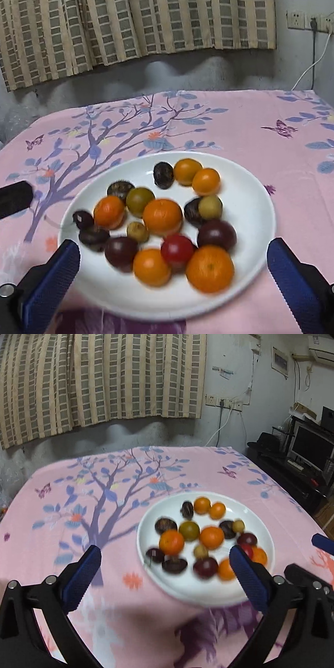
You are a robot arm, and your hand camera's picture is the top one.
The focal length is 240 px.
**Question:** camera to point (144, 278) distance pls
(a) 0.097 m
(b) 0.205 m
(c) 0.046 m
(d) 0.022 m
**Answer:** (b) 0.205 m

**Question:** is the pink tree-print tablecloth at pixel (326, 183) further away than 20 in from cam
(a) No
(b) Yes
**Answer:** (a) No

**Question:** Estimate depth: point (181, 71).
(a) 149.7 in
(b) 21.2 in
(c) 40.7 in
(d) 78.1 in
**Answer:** (c) 40.7 in

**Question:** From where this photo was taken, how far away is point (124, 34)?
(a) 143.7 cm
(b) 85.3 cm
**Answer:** (b) 85.3 cm

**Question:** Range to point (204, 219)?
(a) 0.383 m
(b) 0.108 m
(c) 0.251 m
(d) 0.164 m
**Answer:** (c) 0.251 m

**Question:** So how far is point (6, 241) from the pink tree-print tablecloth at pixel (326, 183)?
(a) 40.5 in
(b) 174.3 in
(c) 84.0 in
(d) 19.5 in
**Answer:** (d) 19.5 in

